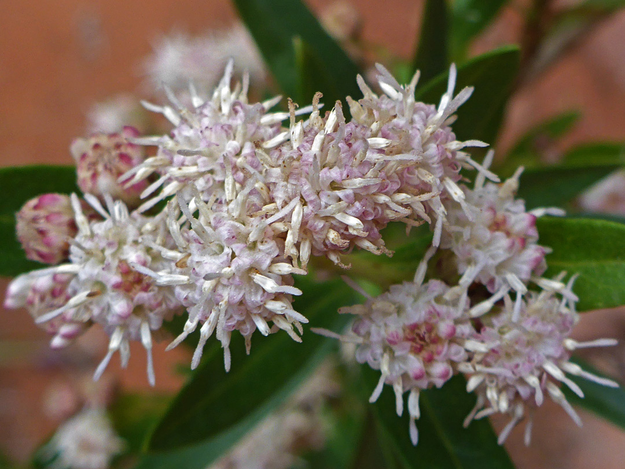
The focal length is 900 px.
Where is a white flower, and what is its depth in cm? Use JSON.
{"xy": [412, 338], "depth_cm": 5.0}
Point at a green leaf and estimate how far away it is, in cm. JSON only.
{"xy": [258, 373], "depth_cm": 6.4}
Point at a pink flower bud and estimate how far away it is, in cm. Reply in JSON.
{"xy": [109, 164], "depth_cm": 5.5}
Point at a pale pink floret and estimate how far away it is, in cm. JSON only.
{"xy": [109, 279], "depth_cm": 5.0}
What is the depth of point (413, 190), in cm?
4.6
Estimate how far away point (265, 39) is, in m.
0.070
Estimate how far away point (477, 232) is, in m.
0.051
